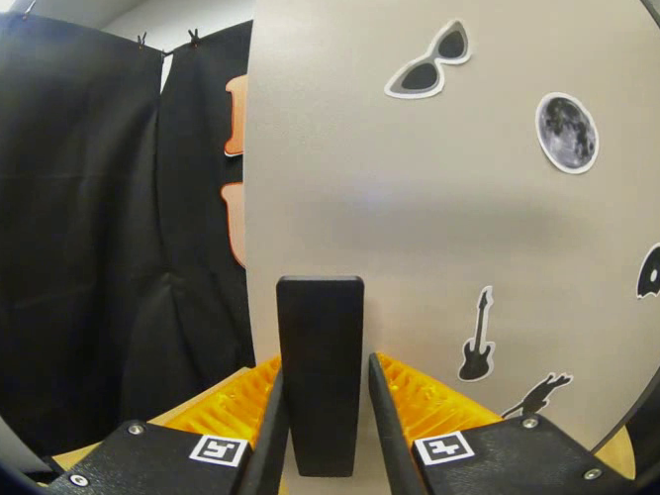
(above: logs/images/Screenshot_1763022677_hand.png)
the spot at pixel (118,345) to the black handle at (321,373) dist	100 centimetres
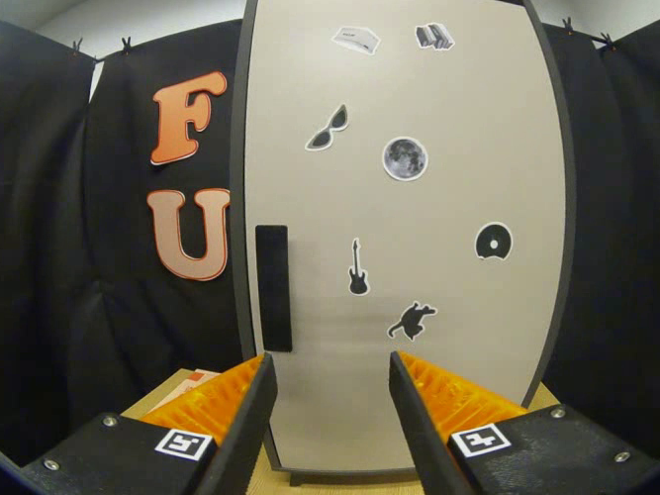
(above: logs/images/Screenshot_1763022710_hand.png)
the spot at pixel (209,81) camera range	80 centimetres
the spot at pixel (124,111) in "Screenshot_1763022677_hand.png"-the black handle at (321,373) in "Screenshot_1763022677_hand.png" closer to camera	the black handle at (321,373) in "Screenshot_1763022677_hand.png"
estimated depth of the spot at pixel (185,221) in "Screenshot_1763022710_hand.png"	86 centimetres
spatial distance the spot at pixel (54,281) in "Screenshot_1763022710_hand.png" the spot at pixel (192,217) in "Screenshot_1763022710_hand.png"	54 centimetres
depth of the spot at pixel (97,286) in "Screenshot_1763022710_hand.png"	88 centimetres
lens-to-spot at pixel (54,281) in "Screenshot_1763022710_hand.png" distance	74 centimetres
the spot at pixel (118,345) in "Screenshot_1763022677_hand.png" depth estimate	82 centimetres
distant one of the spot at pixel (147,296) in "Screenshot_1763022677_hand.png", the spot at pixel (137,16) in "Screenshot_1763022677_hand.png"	the spot at pixel (137,16) in "Screenshot_1763022677_hand.png"
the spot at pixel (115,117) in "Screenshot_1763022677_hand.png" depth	78 centimetres
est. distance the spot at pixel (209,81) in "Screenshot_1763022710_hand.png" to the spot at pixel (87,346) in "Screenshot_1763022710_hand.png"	106 centimetres
